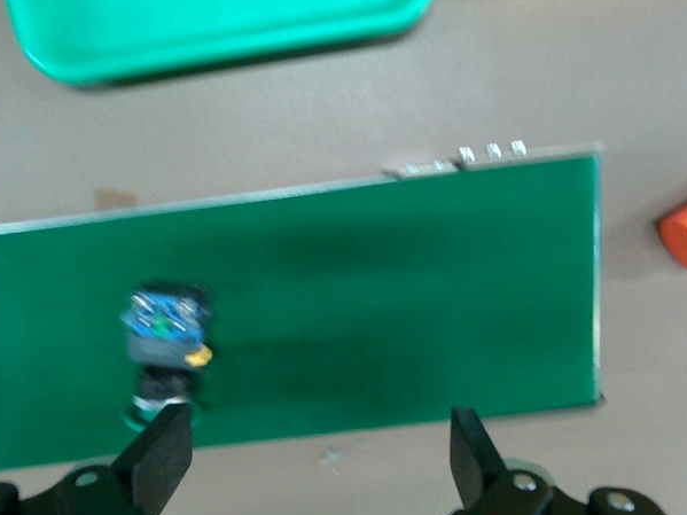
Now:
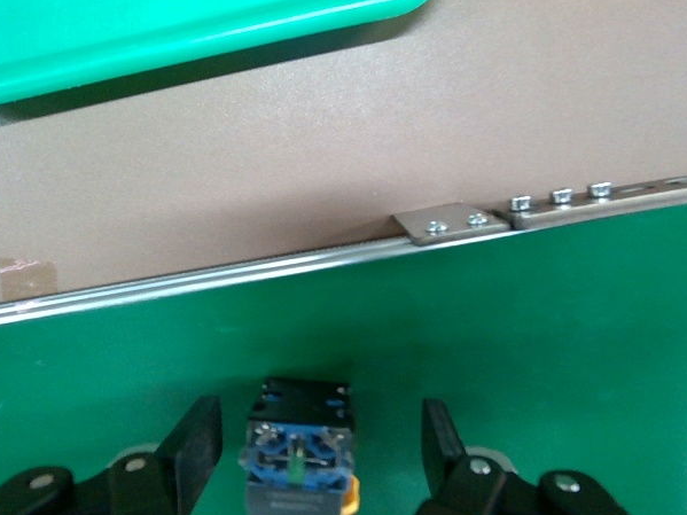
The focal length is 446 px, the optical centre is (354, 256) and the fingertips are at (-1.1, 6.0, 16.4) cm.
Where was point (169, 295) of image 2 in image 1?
[216, 206]
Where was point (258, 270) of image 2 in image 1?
[280, 193]
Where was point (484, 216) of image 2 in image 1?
[443, 162]
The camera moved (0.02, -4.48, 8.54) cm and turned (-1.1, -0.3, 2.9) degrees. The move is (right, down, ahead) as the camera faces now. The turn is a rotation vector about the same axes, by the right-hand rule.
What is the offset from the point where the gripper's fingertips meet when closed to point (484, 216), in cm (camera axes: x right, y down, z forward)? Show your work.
In image 1: (443, 162)
Lens distortion: small
Corrected for the turn = (443, 162) rotated by (1.1, 0.3, -2.9) degrees = (441, 148)
Parallax in y = 148 - 216 = -68 px
Pixels from centre = 148 - 256 = -108 px
Depth = (focal length * move down - pixels from centre * move ahead) / parallax = (446 * (-4.48) - (-108) * 8.54) / (-68) = (-1998.08 - (-922.32)) / (-68) = -1075.76 / (-68) = 15.8 cm
Right of the camera = (x - centre x) * depth / focal length = (484 - 354) * 15.8 / 446 = 4.6 cm
Down from the camera = (y - centre y) * depth / focal length = (216 - 256) * 15.8 / 446 = -1.4 cm
Offset = (right, down, depth) - fingertips = (4.6, -1.4, 15.8) - (-1.1, 6.0, 16.4) = (5.7, -7.4, -0.6) cm
If I closed now, would that point be between the fingertips? no
